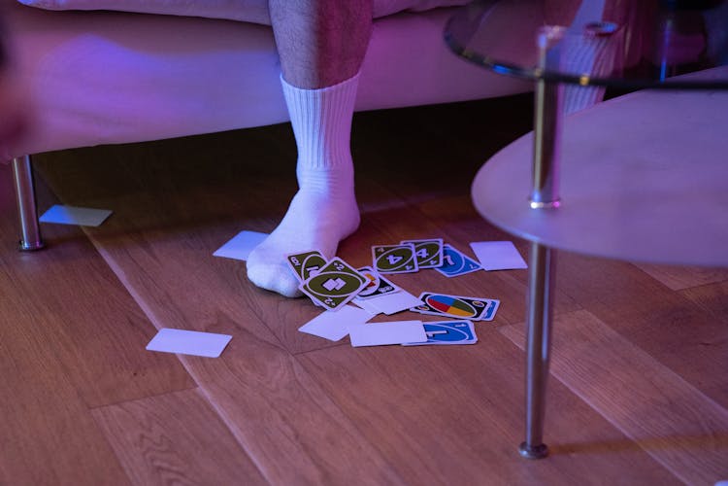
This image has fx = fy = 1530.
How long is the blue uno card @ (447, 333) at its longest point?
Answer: 0.08 m
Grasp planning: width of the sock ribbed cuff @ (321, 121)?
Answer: 0.09 m
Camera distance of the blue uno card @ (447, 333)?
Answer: 1.64 m
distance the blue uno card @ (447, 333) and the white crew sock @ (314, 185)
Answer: 0.29 m
